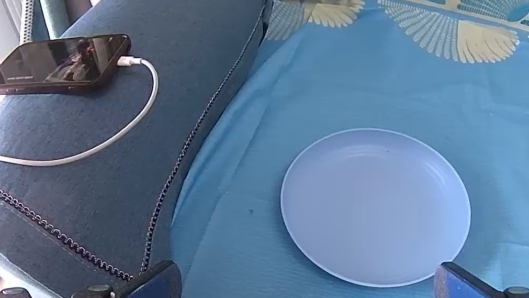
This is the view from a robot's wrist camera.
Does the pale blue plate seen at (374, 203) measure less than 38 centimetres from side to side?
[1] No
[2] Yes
[2]

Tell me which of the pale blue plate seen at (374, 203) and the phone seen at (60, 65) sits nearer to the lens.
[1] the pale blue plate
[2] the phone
[2]

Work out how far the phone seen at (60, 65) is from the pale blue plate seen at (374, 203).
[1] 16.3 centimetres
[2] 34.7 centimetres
[2]

